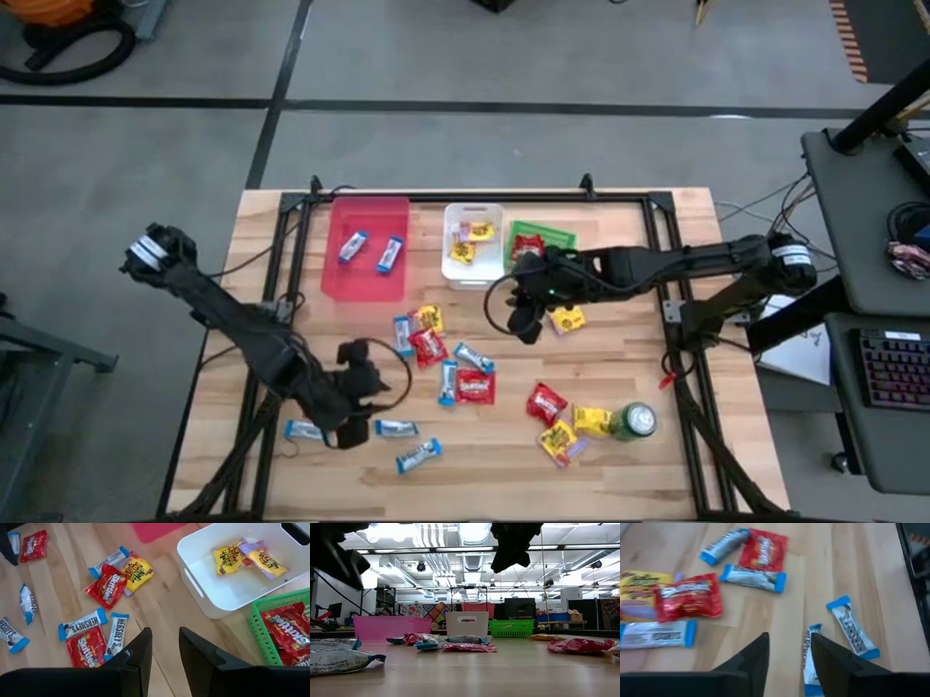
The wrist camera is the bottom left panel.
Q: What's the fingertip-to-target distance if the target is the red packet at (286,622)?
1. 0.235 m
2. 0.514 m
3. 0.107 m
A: 1
